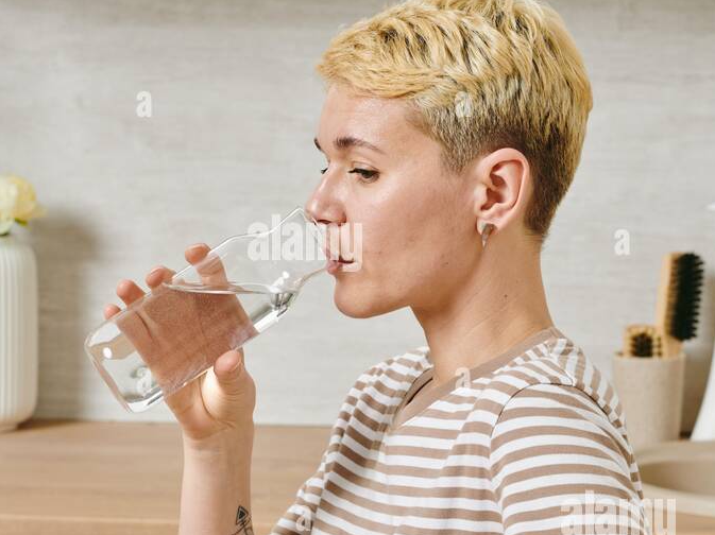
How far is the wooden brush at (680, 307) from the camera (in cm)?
238.9
